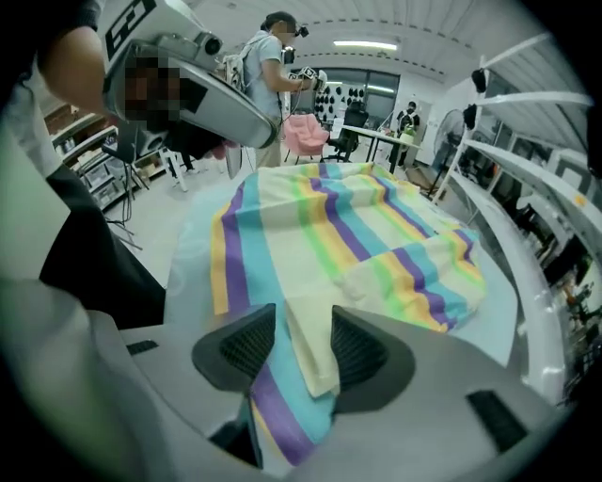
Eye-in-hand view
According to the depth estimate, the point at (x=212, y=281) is 15.3 cm from the camera.
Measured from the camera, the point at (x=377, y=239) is 21.3 cm away.
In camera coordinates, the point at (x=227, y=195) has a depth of 29.4 cm.
